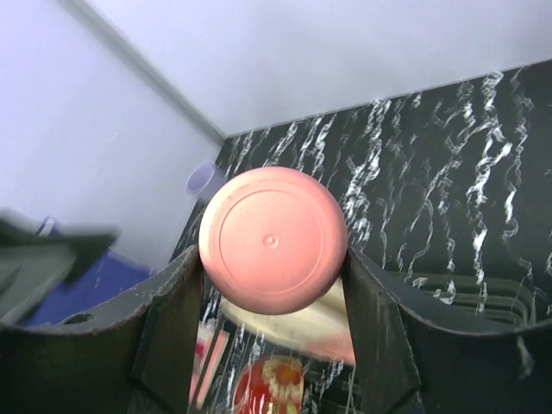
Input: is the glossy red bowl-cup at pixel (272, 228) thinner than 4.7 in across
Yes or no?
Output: Yes
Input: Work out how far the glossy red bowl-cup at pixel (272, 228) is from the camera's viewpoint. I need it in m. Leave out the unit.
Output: 0.122
